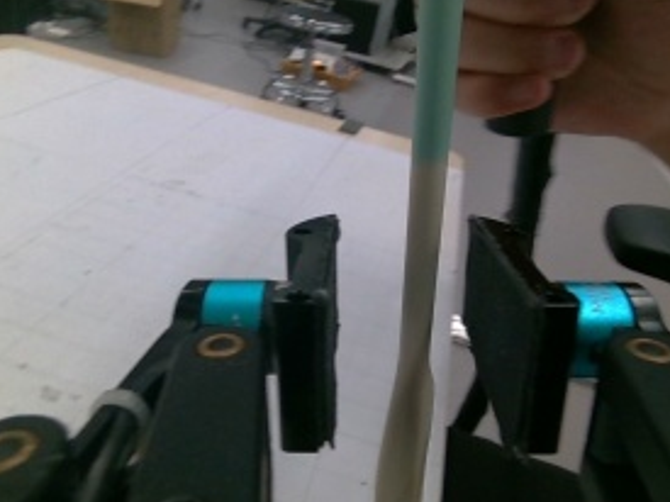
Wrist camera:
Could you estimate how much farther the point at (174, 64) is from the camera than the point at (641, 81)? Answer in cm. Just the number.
252.2
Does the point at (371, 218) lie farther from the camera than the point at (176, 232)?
yes
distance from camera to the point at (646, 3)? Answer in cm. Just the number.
16.8
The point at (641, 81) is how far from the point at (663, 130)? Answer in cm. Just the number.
2.8
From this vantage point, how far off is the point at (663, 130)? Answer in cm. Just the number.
20.9
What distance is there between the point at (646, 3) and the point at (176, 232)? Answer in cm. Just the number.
27.1
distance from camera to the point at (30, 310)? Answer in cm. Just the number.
25.8
